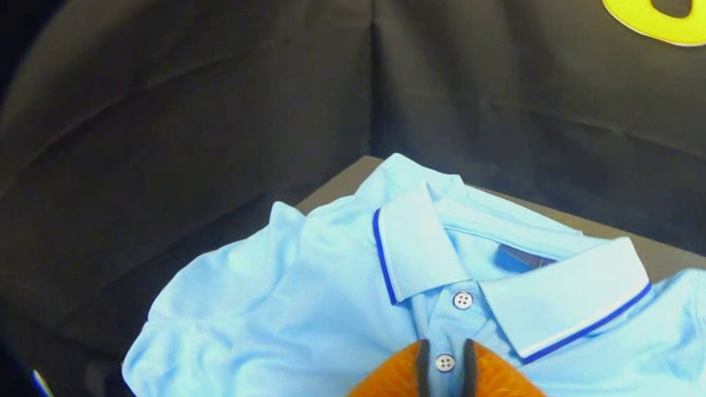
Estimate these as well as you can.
Query: I'm wondering how far the collar at (x=564, y=299) is from the surface at (x=538, y=367). I need it in centimetres. Answer in JSON.
Result: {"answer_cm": 4.6}
Query: Can you tell how far the collar at (x=564, y=299) is from the camera (centimetres)? Answer in JSON.
Result: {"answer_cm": 13.6}
Query: Estimate the distance from the camera to the surface at (x=538, y=367). I need it in centimetres. Answer in JSON.
Result: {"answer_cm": 11.5}
Query: Can you see whether the surface at (x=336, y=100) or the surface at (x=629, y=251) is farther from the camera? Answer in JSON.
Result: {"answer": "surface at (x=336, y=100)"}
Query: the surface at (x=363, y=149) further from lens than the surface at (x=512, y=129)
Answer in JSON.
Result: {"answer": true}
